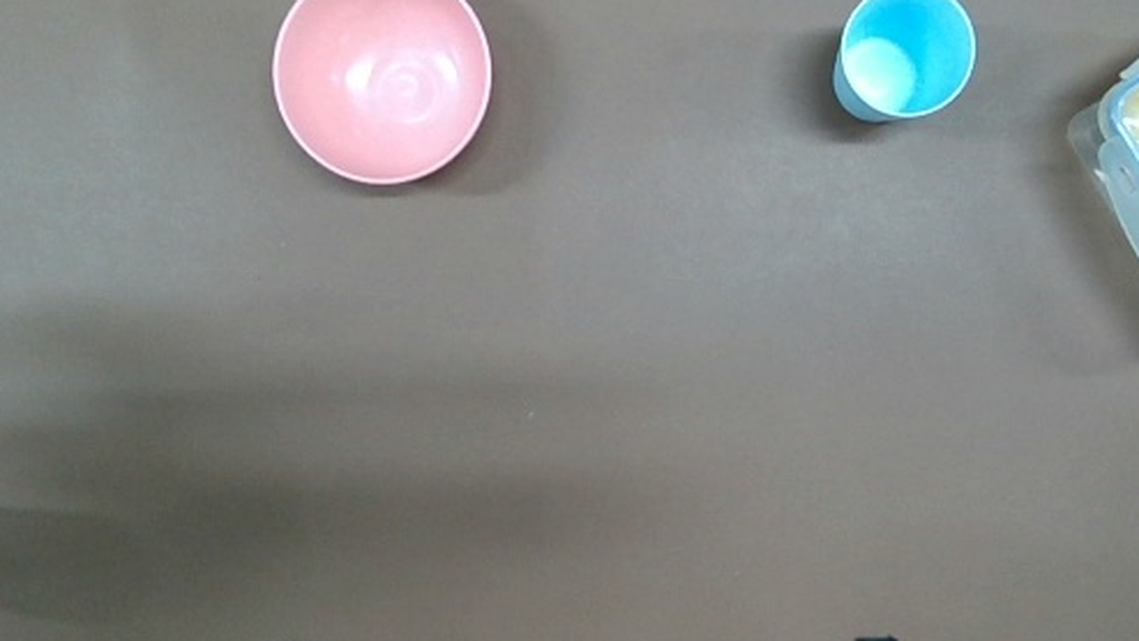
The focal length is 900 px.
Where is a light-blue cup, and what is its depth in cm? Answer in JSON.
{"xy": [907, 56], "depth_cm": 57.3}
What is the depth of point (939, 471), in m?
0.603
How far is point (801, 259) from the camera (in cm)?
59.4
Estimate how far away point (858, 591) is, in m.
0.610
